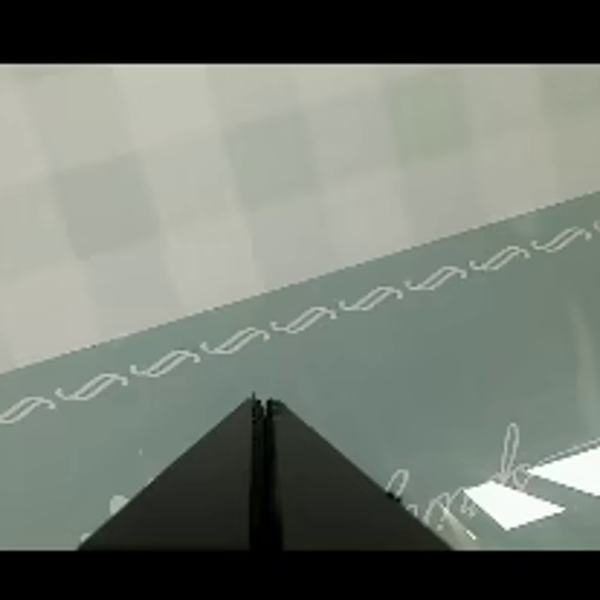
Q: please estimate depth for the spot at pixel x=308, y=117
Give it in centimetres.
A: 32.3 cm
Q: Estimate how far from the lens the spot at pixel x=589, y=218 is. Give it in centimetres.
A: 36.6 cm
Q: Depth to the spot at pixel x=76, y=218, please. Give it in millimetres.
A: 305 mm
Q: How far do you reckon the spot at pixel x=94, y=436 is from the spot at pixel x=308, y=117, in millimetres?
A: 179 mm
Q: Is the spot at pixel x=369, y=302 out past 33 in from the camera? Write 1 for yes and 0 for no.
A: 0
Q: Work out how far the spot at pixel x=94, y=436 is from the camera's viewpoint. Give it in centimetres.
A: 32.1 cm
